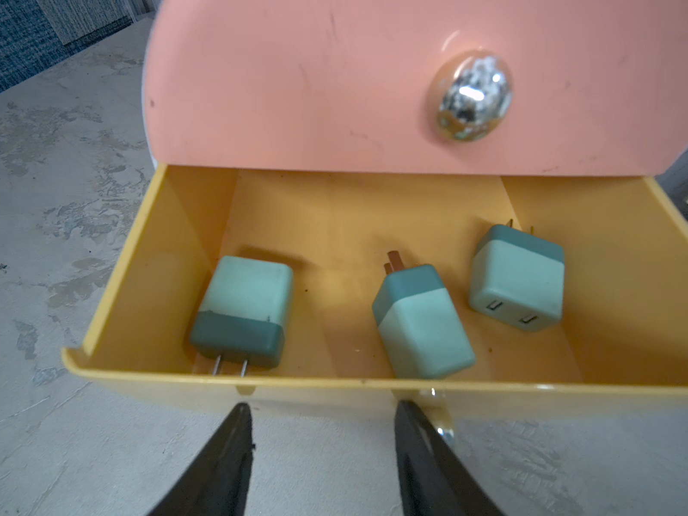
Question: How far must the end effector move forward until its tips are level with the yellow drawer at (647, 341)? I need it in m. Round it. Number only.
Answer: 0.03

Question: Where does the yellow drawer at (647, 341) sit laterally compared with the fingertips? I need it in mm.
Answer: right by 137

